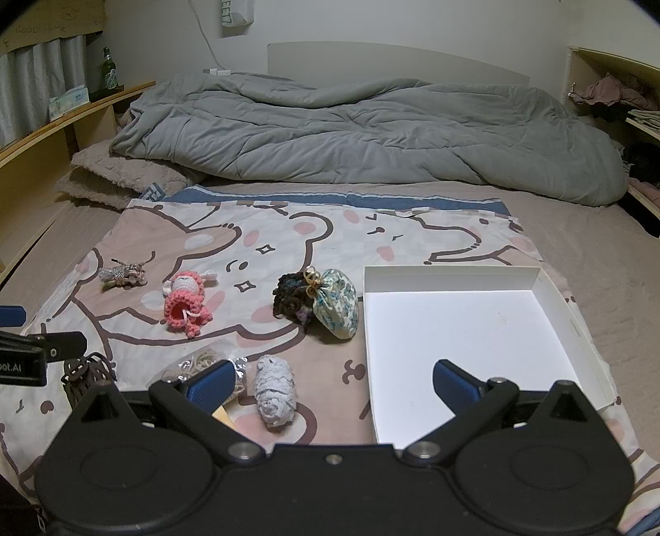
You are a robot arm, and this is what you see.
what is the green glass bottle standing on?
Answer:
the wooden ledge on the left
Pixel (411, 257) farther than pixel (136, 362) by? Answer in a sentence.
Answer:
The front-to-back separation from pixel (136, 362) back to pixel (411, 257) is 18.2 centimetres.
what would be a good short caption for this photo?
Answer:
robot gripper over a cluttered bed
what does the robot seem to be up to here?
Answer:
it looks like it's about to pick up small items from the bed, maybe to put them in the white box.
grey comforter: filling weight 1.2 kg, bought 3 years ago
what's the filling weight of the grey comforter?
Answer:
the grey comforter's filling weight is 1.2 kg.
